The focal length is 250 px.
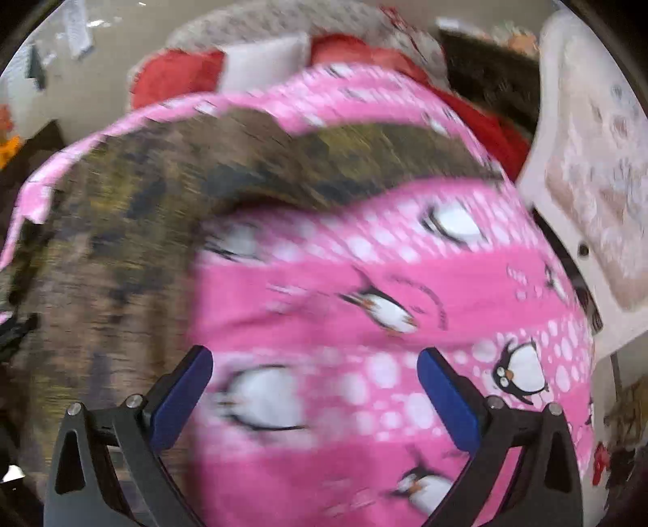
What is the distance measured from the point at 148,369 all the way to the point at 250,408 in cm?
7.4

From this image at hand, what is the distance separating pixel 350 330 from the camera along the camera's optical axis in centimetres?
14.9

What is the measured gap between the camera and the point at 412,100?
0.303 metres

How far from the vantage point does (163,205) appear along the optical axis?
8.18 inches

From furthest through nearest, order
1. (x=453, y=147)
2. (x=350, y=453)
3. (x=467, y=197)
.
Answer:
(x=453, y=147) > (x=467, y=197) > (x=350, y=453)

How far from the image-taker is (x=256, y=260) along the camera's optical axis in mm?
184

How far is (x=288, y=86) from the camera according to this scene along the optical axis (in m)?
0.396

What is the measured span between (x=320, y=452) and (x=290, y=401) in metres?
0.035

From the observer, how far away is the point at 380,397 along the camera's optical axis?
0.418 ft

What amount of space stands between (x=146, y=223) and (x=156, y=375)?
0.502 feet

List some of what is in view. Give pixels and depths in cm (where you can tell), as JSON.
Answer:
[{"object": "garment", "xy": [121, 243], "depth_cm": 19.2}, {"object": "bare pink cover", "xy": [364, 324], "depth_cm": 15.0}, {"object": "white chair", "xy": [587, 182]}]

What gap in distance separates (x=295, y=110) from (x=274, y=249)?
0.792ft

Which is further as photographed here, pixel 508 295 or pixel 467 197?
pixel 467 197

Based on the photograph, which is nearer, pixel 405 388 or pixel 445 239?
pixel 405 388

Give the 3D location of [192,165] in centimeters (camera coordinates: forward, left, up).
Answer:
(23.2, 13.5, 12.1)

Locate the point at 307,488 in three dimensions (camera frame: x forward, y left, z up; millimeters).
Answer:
(97, 4, -115)

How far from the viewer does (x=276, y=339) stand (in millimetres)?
144

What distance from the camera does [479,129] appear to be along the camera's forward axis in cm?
33.1
